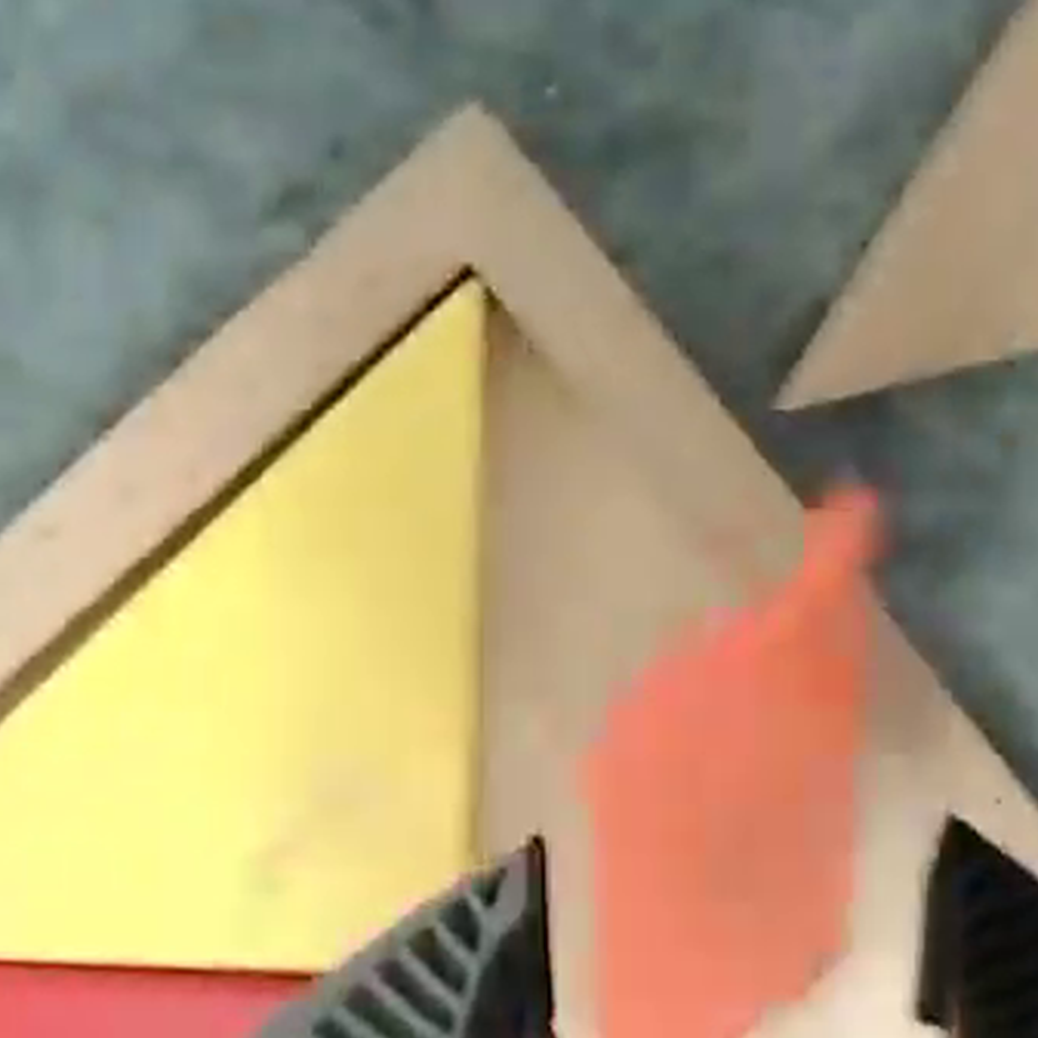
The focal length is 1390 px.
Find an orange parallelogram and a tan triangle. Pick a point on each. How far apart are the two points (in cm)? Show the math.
Orange parallelogram: at (722, 814), depth ≈ 13.8 cm
Tan triangle: at (999, 217), depth ≈ 12.7 cm
Difference in the image plane ≈ 6.1 cm
Depth difference = 13.8 - 12.7 = 1.1 cm
Straight-line distance = √(difference in the image plane² + depth difference²) = √(6.1² + 1.1²) = 6.2 cm
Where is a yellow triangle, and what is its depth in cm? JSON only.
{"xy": [247, 740], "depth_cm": 13.3}
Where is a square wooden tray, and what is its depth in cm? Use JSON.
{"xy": [648, 398], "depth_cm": 12.3}
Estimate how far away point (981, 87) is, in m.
0.124
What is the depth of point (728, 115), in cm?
12.4
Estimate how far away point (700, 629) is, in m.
0.133
